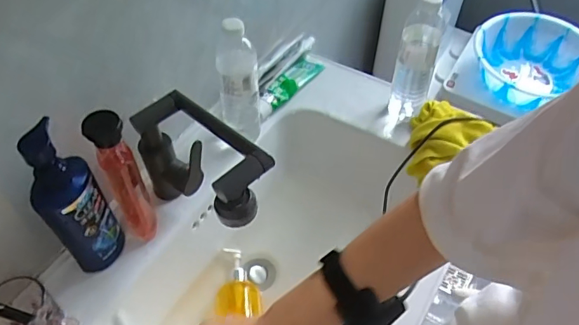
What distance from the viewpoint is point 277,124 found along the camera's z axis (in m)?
0.81

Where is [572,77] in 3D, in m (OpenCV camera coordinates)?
(0.796, -0.239, 1.326)

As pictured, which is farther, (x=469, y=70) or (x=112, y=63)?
(x=469, y=70)

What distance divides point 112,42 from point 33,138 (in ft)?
0.79

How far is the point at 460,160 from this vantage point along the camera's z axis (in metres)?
0.38

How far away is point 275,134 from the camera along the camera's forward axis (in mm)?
813

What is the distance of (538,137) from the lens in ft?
0.97

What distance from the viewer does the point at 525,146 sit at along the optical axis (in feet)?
1.00

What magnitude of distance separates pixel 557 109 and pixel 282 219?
55.6 cm

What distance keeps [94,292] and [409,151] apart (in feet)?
1.70

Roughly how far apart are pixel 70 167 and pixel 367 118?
1.624 feet

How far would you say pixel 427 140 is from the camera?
0.75 m

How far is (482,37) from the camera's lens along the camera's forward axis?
129.4cm

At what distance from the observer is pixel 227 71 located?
668 millimetres

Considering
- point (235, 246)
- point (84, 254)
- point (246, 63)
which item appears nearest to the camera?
point (84, 254)

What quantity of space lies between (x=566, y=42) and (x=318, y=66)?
0.85m

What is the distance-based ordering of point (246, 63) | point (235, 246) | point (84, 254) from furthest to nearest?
point (235, 246), point (246, 63), point (84, 254)

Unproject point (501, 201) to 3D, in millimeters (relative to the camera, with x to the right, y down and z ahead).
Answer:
(140, 26, 310)

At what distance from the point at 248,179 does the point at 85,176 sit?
0.651 ft

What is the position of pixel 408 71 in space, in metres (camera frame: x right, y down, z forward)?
(0.191, -0.146, 0.757)

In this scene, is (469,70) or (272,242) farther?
(469,70)

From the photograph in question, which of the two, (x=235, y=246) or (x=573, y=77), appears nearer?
(x=235, y=246)

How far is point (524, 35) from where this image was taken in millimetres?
1379
